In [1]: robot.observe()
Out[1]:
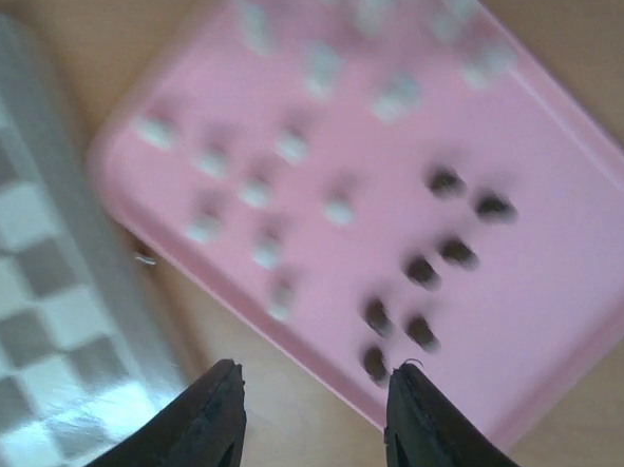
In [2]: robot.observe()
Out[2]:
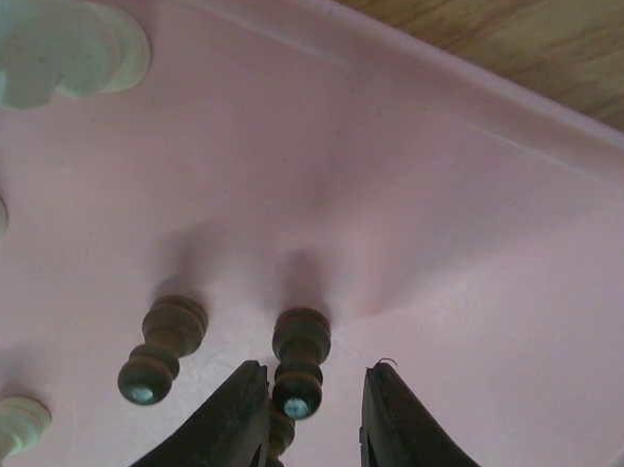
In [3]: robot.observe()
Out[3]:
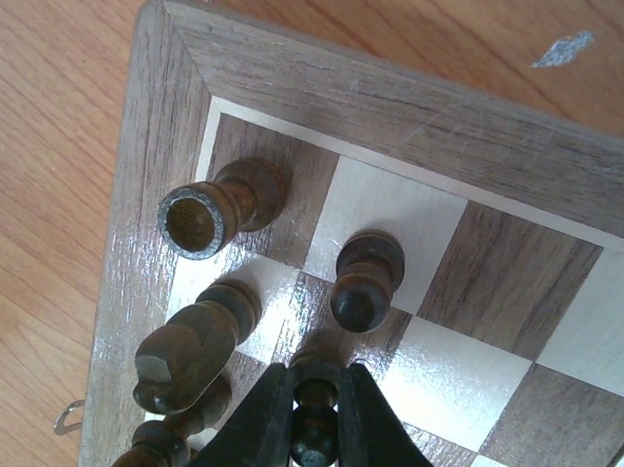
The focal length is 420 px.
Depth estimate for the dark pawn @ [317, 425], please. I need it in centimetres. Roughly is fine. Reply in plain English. The dark pawn @ [317, 425] lies at roughly 8cm from the camera.
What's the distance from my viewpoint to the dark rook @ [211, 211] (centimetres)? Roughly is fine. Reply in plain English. In this image, the depth of the dark rook @ [211, 211] is roughly 7cm.
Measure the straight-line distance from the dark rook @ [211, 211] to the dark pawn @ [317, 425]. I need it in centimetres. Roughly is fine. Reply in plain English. Between the dark rook @ [211, 211] and the dark pawn @ [317, 425], the distance is 5cm.
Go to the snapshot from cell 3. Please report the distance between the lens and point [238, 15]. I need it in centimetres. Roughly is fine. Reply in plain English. The camera is separated from point [238, 15] by 9cm.
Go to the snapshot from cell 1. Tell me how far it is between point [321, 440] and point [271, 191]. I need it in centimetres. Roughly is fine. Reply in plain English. Point [271, 191] lies at a distance from point [321, 440] of about 17cm.
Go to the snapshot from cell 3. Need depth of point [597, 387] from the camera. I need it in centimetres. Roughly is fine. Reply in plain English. The distance from the camera to point [597, 387] comes out to 9cm.
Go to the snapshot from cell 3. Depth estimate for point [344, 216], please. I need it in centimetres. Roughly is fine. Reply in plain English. Point [344, 216] has a depth from the camera of 10cm.
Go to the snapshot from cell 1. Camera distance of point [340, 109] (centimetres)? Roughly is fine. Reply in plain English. The z-distance from the camera to point [340, 109] is 24cm.
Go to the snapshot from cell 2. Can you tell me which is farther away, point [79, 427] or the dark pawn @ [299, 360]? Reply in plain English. Out of point [79, 427] and the dark pawn @ [299, 360], the one further from the camera is point [79, 427].
